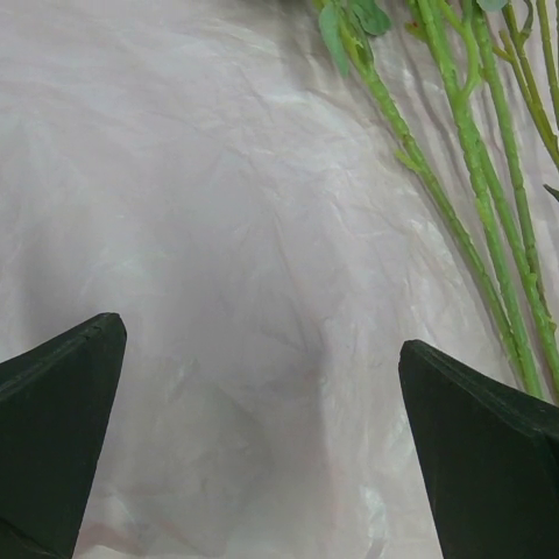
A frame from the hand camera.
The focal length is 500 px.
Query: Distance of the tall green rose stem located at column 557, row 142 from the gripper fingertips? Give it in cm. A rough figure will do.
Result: 19
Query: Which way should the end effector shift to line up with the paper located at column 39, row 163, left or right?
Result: left
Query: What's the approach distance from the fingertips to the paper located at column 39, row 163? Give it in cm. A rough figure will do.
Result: 7
